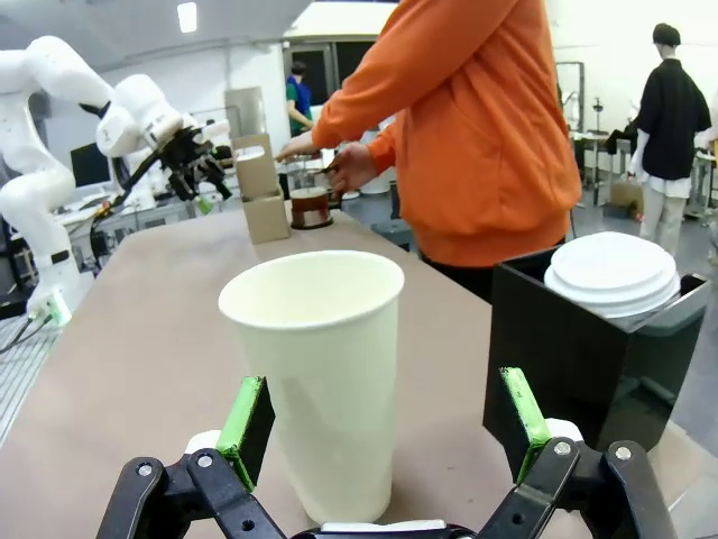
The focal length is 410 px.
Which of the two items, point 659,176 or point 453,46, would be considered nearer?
point 453,46

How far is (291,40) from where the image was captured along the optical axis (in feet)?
17.947

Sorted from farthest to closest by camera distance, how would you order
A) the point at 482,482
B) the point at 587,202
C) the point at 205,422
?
the point at 587,202 > the point at 205,422 > the point at 482,482

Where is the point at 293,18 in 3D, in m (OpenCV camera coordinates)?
(-0.903, -3.577, 4.810)

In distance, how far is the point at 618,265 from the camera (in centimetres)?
21.3

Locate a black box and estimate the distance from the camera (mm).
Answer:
(572, 349), 196 mm

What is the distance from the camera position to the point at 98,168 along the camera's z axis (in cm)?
269.0

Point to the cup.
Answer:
[320,383]

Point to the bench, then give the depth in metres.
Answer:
(136,338), 0.497 metres

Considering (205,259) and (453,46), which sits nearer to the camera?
(453,46)

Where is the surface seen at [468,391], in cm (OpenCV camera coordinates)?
(9.8, 10.1, 34.7)

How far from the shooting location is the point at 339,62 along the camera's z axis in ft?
18.732

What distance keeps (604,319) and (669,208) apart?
250.3 cm

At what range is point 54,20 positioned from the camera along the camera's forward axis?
250.5 cm

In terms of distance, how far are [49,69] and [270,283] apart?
0.882 meters

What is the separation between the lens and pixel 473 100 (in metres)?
0.559

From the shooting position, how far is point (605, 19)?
4.166m

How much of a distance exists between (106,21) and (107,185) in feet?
6.963

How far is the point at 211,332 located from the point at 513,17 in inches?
24.54

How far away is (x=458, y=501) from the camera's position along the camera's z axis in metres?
0.241
